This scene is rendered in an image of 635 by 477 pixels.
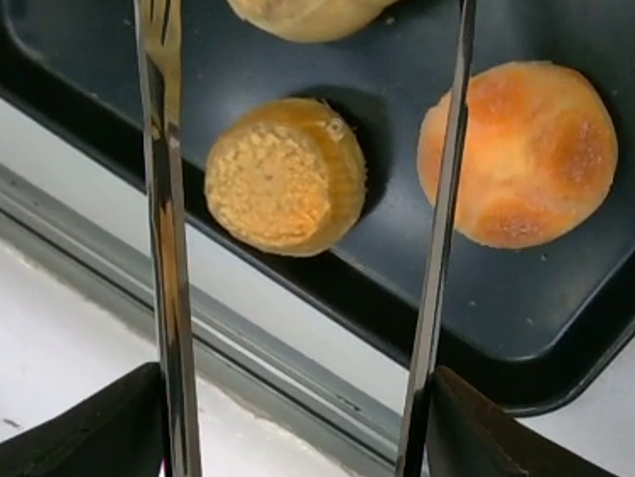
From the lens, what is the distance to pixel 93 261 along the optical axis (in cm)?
37.7

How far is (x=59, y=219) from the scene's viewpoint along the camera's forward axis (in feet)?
1.236

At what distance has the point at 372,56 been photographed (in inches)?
10.65

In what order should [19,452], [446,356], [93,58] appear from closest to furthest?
1. [19,452]
2. [446,356]
3. [93,58]

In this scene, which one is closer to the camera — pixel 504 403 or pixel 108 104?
pixel 504 403

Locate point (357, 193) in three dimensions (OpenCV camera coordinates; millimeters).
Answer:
(16, -18, 270)

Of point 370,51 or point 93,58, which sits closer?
point 370,51

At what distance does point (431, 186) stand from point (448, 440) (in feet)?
0.474

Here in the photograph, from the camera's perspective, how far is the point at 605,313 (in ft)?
0.835

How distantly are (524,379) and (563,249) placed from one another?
59 mm

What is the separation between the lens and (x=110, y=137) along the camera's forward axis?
0.326m

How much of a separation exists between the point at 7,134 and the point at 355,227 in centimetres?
20.9

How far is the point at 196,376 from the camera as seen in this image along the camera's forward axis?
0.364 m

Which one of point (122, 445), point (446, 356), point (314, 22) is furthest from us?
point (446, 356)

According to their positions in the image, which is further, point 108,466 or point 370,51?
point 370,51

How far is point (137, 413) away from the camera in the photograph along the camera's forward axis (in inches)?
4.79

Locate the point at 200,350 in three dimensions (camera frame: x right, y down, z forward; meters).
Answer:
(-0.065, 0.063, 0.365)

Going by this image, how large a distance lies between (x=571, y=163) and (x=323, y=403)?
18.4 centimetres

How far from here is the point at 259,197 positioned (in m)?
0.269

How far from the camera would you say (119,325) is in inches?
14.91

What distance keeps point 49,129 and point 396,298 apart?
18.6 cm

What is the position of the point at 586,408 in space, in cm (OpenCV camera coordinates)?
(11.7, 7.4, 28.1)

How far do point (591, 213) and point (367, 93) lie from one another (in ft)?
0.331
